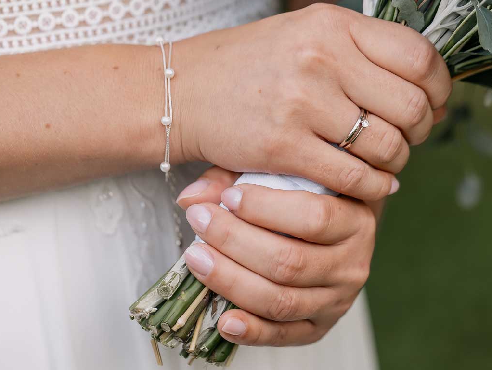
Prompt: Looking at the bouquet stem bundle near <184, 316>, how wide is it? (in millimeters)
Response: Just about 47 millimeters.

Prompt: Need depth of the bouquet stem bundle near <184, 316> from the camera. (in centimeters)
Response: Roughly 44.5 centimeters.

